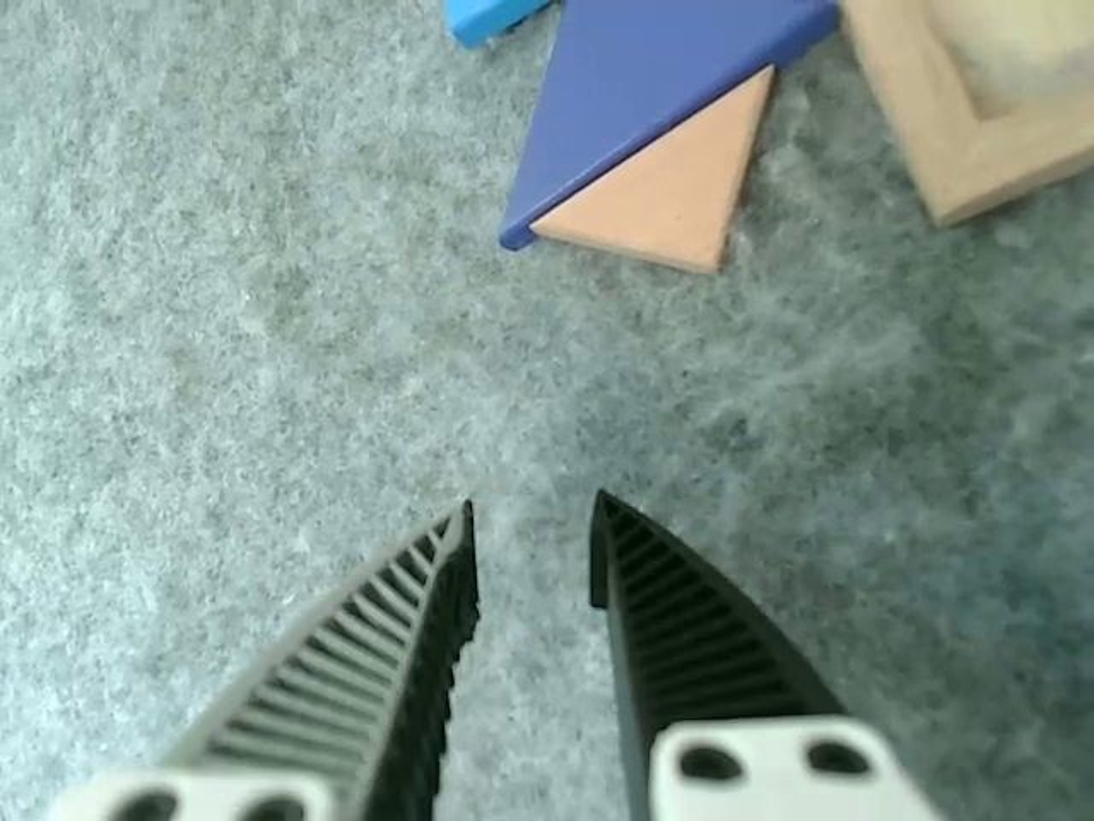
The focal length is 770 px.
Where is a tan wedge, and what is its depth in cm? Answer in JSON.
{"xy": [658, 195], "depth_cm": 13.2}
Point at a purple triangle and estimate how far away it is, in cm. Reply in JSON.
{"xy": [667, 77], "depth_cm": 13.1}
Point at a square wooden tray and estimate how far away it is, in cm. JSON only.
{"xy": [958, 144], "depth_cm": 11.3}
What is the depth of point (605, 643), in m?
0.141
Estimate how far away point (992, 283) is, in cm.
11.7
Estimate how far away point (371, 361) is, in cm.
16.7
